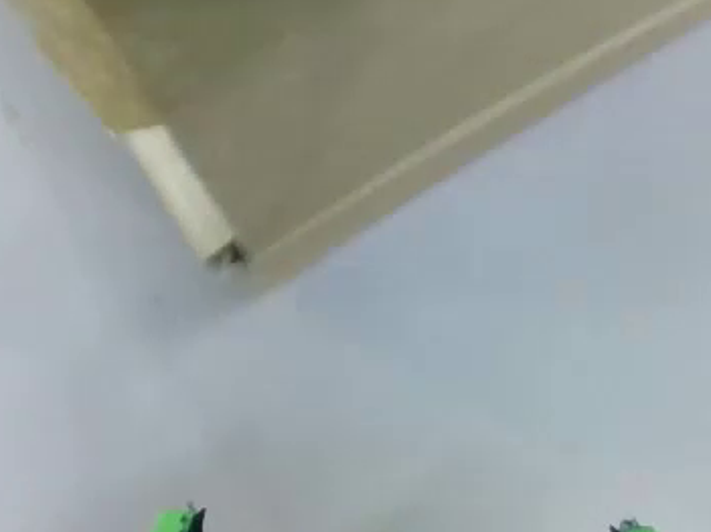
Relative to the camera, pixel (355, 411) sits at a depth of 27.0 cm.
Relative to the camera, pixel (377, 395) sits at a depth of 27.1 cm.
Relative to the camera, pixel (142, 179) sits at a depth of 26.8 cm.
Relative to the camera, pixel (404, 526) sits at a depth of 26.8 cm.
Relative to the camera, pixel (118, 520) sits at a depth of 25.8 cm.
